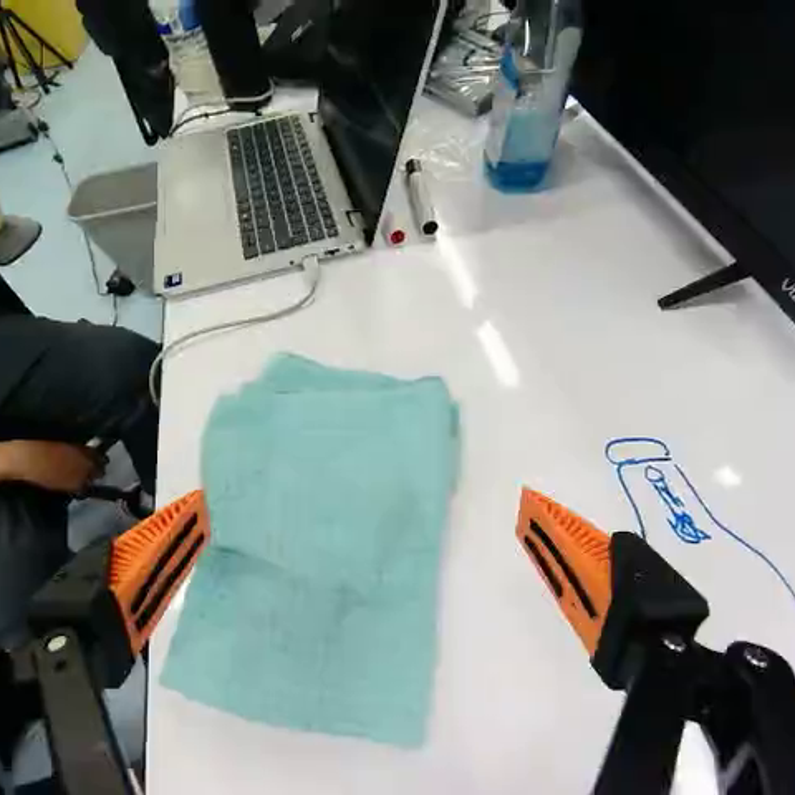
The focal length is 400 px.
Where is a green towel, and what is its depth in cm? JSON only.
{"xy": [318, 555], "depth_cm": 25.1}
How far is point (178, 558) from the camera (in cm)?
15.4
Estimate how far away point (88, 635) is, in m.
0.11
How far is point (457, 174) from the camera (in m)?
0.46
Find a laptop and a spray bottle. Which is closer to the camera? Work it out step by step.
Laptop: pixel (269, 189), depth ≈ 46.6 cm
Spray bottle: pixel (525, 100), depth ≈ 37.1 cm
Compare the depths: 37.1 < 46.6
Answer: spray bottle
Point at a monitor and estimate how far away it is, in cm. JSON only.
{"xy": [757, 134], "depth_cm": 26.5}
